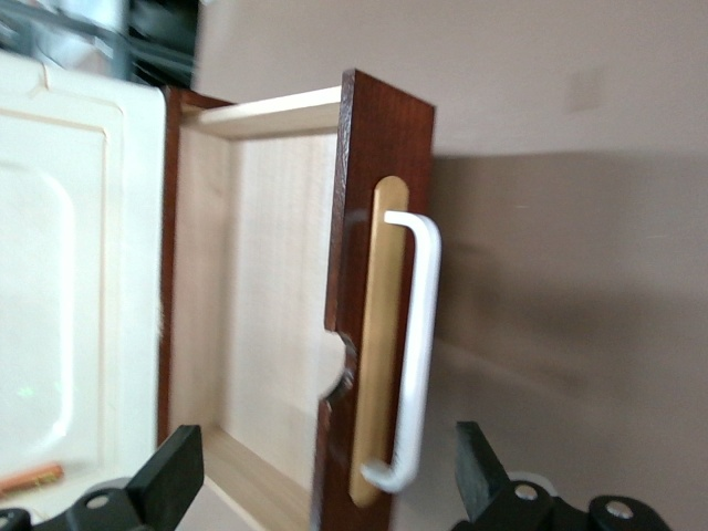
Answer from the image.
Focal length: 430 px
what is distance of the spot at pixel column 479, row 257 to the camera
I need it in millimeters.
353 mm
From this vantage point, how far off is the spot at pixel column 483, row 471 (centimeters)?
11.4 cm
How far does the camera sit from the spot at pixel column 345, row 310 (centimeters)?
23.6 cm
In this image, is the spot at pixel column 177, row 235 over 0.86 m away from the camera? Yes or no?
no
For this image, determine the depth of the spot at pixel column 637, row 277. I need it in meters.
0.272 m
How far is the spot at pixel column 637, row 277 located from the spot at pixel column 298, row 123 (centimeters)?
25.3 cm
